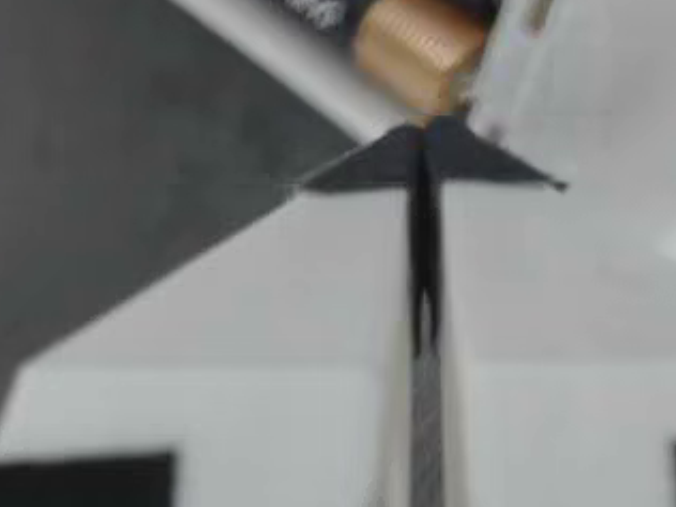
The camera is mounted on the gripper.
the spot at x=146, y=381-to-spot at x=516, y=116 depth gap: 0.09 m
lens-to-spot at x=544, y=435 distance: 0.06 m
Euclidean distance the spot at x=341, y=75 to the spot at x=144, y=420: 0.12 m
point-to-point distance the spot at x=544, y=435–the spot at x=120, y=255: 0.21 m
depth reading for the spot at x=653, y=7: 0.15 m
direct distance the spot at x=653, y=7–the spot at x=146, y=381: 0.10 m
the spot at x=341, y=75 camera depth: 0.18 m
the spot at x=144, y=420 depth (from camera): 0.07 m
